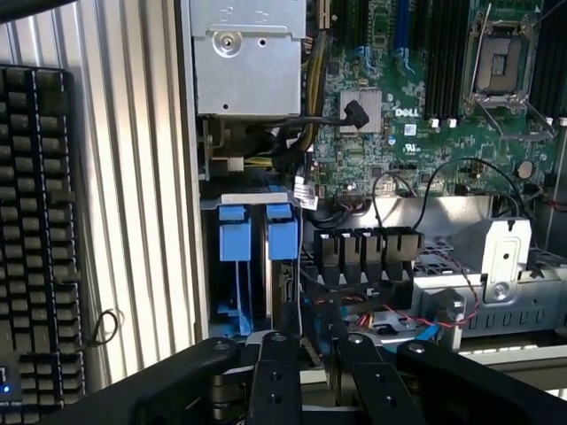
The range offset of pixel (275, 19) beyond pixel (377, 366) is 4.3 in.
The camera sees pixel (377, 407) at a depth of 2.9 in.
Of pixel (398, 410) and pixel (382, 82), the one farther from the camera is pixel (382, 82).
